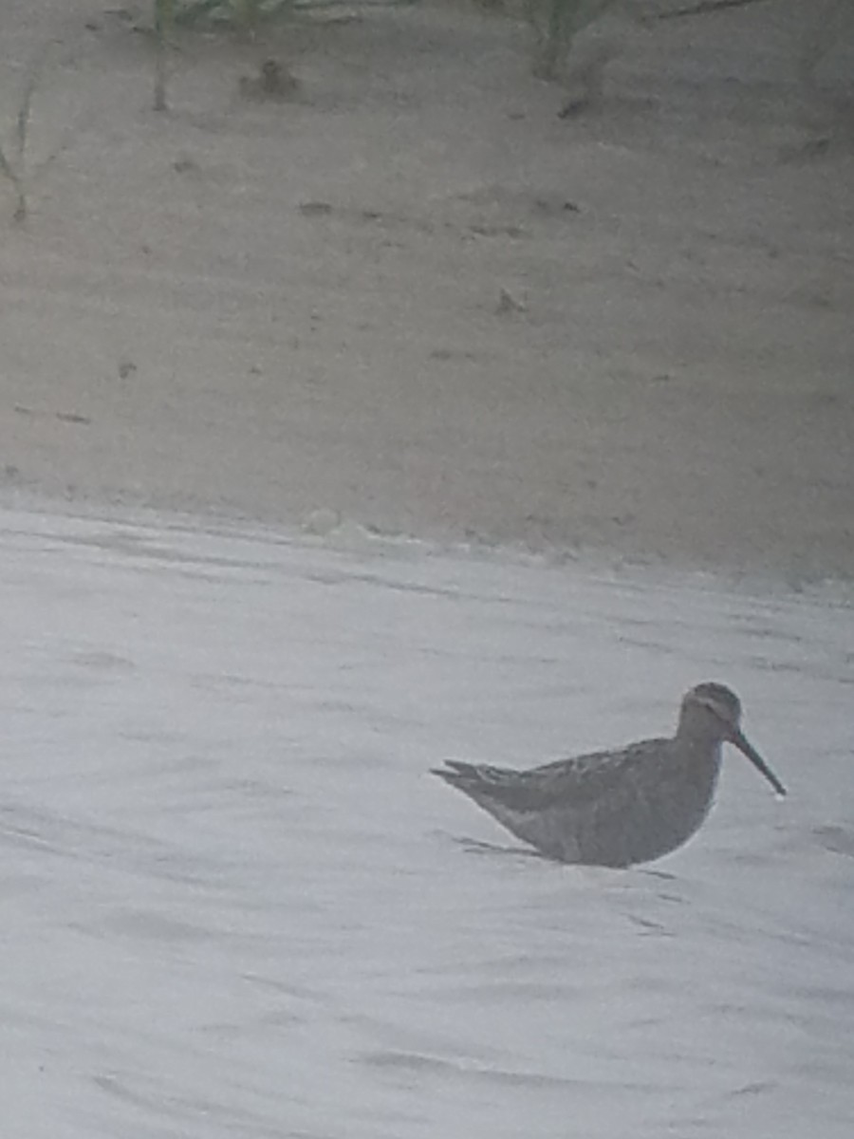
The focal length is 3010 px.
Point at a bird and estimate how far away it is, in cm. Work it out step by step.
Location: (616, 787)
Edge pixels: (496, 818), (756, 753)
Span in pixels = √((756 - 496)² + (818 - 753)²) = 268 px
Actual span ≈ 18.5 cm
Distance = focal length × actual span / span in pixels = 3010 × 18.5 / 268 = 207.8 cm
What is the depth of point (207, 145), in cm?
211.2
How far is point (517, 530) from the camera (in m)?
2.09
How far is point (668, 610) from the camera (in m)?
2.07
